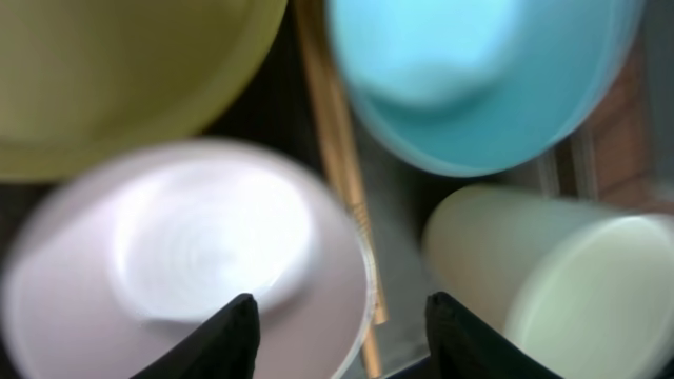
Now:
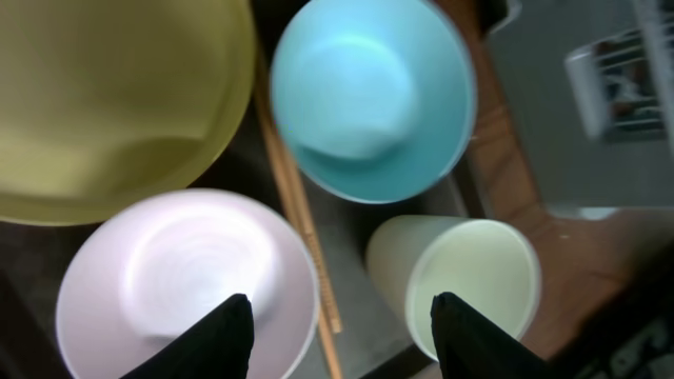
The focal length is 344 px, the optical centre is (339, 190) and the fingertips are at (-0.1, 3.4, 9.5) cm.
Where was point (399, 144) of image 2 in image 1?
[486, 88]
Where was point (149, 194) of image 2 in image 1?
[140, 144]
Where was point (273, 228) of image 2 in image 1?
[311, 199]
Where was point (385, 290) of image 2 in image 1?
[451, 282]
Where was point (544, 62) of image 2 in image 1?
out of view
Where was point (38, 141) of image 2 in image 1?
out of view
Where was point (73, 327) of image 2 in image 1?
[36, 314]
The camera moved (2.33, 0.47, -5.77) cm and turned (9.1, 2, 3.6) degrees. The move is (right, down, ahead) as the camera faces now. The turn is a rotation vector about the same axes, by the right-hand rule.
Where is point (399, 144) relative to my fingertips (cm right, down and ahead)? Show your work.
Match in image 1: (486, 88)
Lens distortion: small
Corrected for the turn = (486, 88) rotated by (-9.1, -2, -3.6) degrees = (463, 138)
Shift in x = 463 - 399 = 64 px
Pixels from centre = 463 - 339 = 124 px
Depth = (focal length × move right - pixels from centre × move ahead) / shift = (344 × 2.33 - 124 × (-5.77)) / 64 = (801.52 - (-715.48)) / 64 = 1517 / 64 = 23.7 cm
Right of the camera = (x - centre x) × depth / focal length = (399 - 339) × 23.7 / 344 = 4.1 cm
Down from the camera = (y - centre y) × depth / focal length = (144 - 190) × 23.7 / 344 = -3.2 cm
From the fingertips = (right, down, depth) - fingertips = (4.1, -3.2, 23.7) - (-0.1, 3.4, 9.5) = (4.2, -6.6, 14.2) cm
Between the fingers? no
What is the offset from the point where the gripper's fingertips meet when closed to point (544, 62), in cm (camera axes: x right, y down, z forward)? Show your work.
Match in image 1: out of view, so can't triangulate
Estimated depth ≈ 22.6 cm
Right of the camera ≈ 13.7 cm
Down from the camera ≈ -8.5 cm
From the fingertips = (right, down, depth) - fingertips = (13.7, -8.5, 22.6) - (-0.1, 3.4, 9.5) = (13.8, -11.9, 13.1) cm
Between the fingers? no
